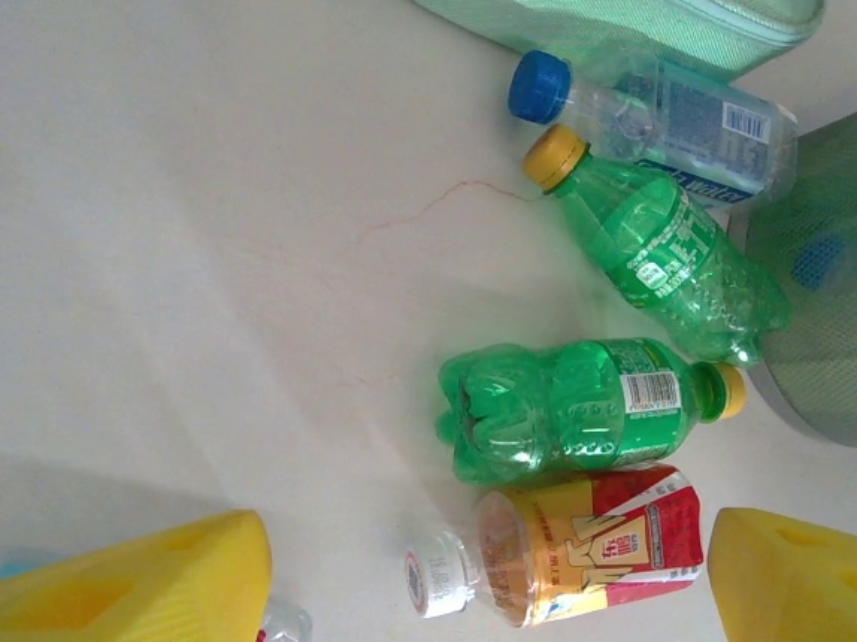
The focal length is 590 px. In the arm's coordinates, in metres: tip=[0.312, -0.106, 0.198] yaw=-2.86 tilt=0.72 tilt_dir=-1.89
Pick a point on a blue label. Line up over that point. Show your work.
Blue label: at (732, 194)
Spot straight below the gripper: (306, 451)
Gap right in the picture ≈ 0.217 m
Gap up in the picture ≈ 0.130 m
Picture right, in the arm's axes = (cos(yaw), sin(yaw)) = (cos(-2.86), sin(-2.86)) = (-0.961, -0.278)
Picture up, in the arm's axes = (-sin(yaw), cos(yaw)) = (0.278, -0.961)
Move = gap right × picture right + gap up × picture up = 0.217 × (-0.961, -0.278) + 0.130 × (0.278, -0.961) = (-0.172, -0.185) m
New position = tip + move = (0.312, -0.106) + (-0.172, -0.185) = (0.140, -0.291) m
Distance to move = √((-0.172)² + (-0.185)²) = 0.253 m
Lined up before the move (within 0.02 m)? 0.253 ≥ 0.02, so no
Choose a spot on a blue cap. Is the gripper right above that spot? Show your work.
Blue cap: at (542, 76)
Spot straight below the gripper: (306, 451)
Gap right in the picture ≈ 0.097 m
Gap up in the picture ≈ 0.171 m
Picture right, in the arm's axes = (cos(yaw), sin(yaw)) = (cos(-2.86), sin(-2.86)) = (-0.961, -0.278)
Picture up, in the arm's axes = (-sin(yaw), cos(yaw)) = (0.278, -0.961)
Move = gap right × picture right + gap up × picture up = 0.097 × (-0.961, -0.278) + 0.171 × (0.278, -0.961) = (-0.046, -0.191) m
New position = tip + move = (0.312, -0.106) + (-0.046, -0.191) = (0.266, -0.297) m
Distance to move = √((-0.046)² + (-0.191)²) = 0.196 m
Lined up (within 0.02 m)? 0.196 ≥ 0.02, so no
